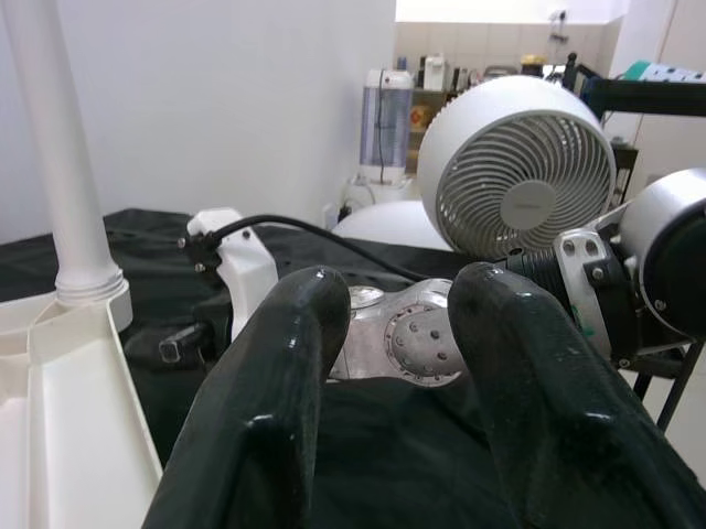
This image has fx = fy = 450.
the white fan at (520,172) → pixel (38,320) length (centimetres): 51
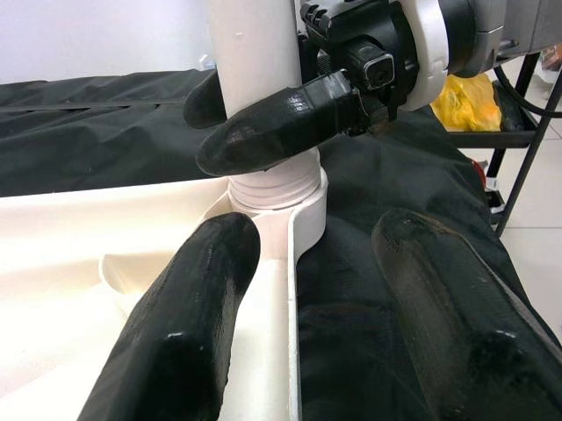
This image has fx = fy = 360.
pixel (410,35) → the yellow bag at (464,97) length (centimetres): 79
